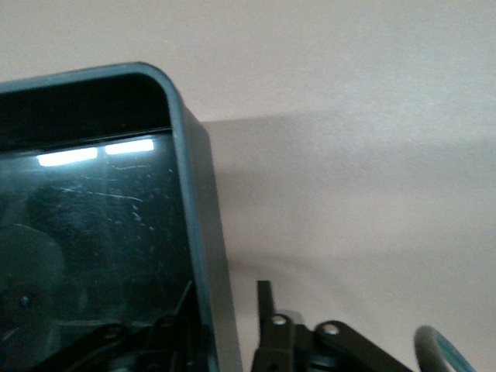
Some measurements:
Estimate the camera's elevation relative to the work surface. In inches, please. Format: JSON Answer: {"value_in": 8.1}
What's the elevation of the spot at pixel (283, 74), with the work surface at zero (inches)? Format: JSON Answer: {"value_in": 0.0}
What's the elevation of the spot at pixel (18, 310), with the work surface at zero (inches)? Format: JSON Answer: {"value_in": 0.7}
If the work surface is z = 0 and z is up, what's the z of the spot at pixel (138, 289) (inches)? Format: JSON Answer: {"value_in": 0.6}
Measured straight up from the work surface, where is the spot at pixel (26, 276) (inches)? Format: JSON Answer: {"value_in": 0.6}
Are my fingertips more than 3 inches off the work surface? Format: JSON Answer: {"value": false}
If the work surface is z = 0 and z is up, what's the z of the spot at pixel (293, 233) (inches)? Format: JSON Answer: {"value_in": 0.0}
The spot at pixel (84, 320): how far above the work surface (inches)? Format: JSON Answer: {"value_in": 0.7}
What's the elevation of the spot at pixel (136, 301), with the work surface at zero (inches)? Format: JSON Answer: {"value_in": 0.6}
